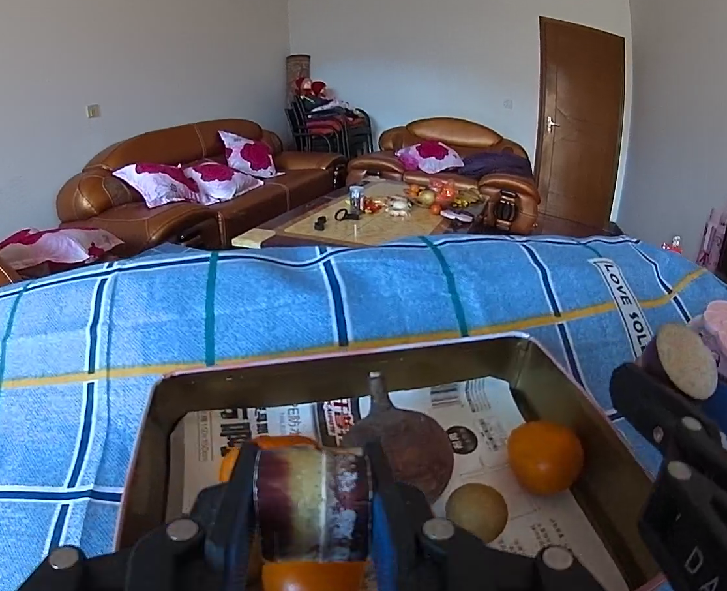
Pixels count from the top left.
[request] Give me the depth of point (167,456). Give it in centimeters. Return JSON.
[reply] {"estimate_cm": 16.6}
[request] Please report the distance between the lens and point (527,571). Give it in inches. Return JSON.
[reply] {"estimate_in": 2.4}
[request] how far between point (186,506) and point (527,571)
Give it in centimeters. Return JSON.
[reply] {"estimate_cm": 15.1}
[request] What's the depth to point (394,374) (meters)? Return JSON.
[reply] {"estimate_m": 0.207}
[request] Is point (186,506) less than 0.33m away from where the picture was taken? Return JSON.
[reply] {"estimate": true}
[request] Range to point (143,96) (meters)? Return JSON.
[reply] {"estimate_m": 2.278}
